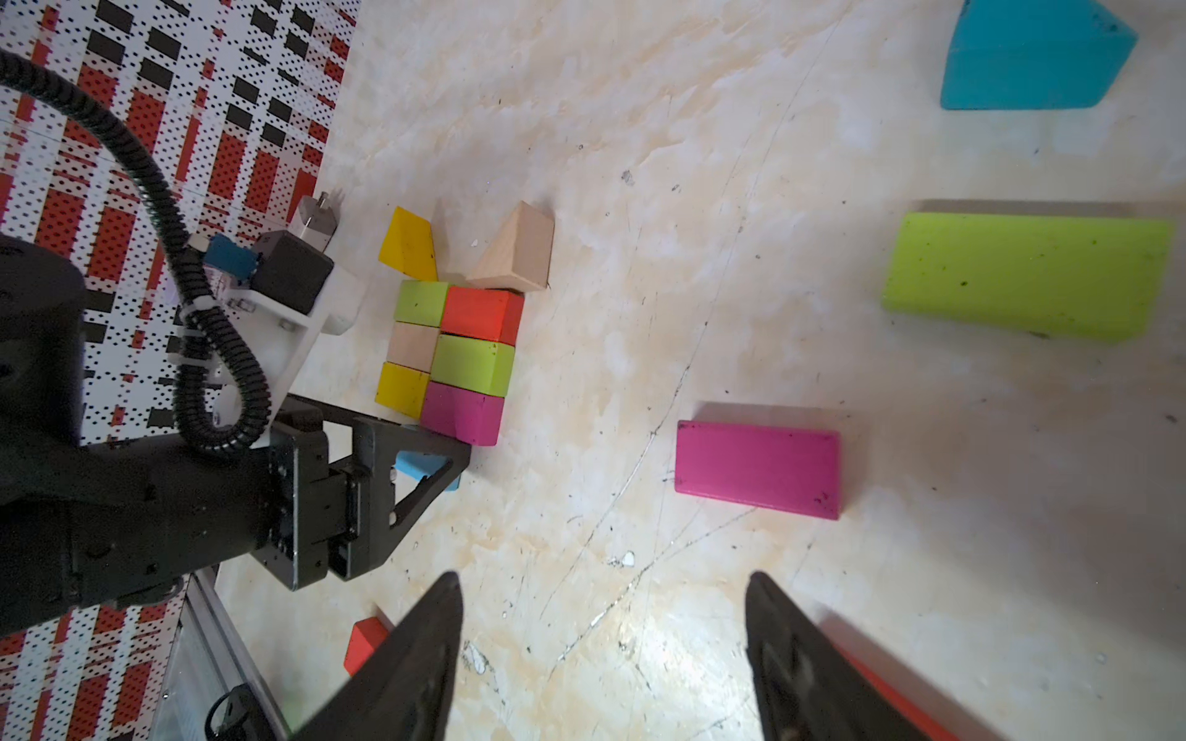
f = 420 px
the loose magenta block estimated length: 0.059 m
estimated depth of the yellow wedge located at (x=408, y=244): 0.307 m
line length the wood wedge located at (x=516, y=249) to the loose magenta block located at (x=756, y=470): 0.162 m
